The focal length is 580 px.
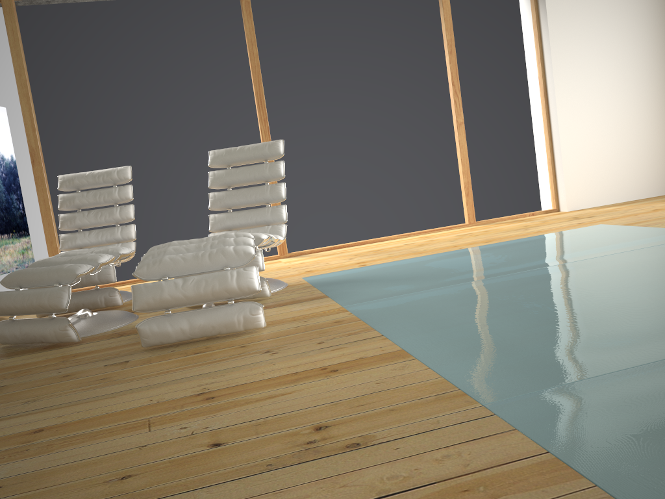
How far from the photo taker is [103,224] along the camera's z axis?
172 inches

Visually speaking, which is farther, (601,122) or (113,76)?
(601,122)

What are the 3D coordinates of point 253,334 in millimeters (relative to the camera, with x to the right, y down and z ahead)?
(-357, 461, 2603)

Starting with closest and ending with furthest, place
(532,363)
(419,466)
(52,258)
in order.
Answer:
(419,466), (532,363), (52,258)

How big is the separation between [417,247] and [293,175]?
4.34 ft

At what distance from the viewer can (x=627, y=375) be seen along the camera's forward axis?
1573 millimetres

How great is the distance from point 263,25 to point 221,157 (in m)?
1.64

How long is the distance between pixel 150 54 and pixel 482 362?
162 inches

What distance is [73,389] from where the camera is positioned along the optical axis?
2157mm

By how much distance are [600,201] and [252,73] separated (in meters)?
3.66

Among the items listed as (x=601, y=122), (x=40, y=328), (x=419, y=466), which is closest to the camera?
(x=419, y=466)

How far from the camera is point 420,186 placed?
5.50 m

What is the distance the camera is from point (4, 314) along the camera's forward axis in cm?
301

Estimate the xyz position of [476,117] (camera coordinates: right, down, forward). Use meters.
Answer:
(1.41, -1.12, 5.60)

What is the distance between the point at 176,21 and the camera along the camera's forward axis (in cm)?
489

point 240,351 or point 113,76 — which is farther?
point 113,76

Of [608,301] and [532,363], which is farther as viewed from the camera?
[608,301]

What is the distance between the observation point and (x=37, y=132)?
4.68m

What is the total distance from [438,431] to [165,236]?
3972 millimetres

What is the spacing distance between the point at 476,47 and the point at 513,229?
188cm

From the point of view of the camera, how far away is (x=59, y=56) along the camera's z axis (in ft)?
15.4

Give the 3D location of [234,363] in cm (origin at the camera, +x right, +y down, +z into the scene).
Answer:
(-38, 50, 220)

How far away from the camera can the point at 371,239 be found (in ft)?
17.8
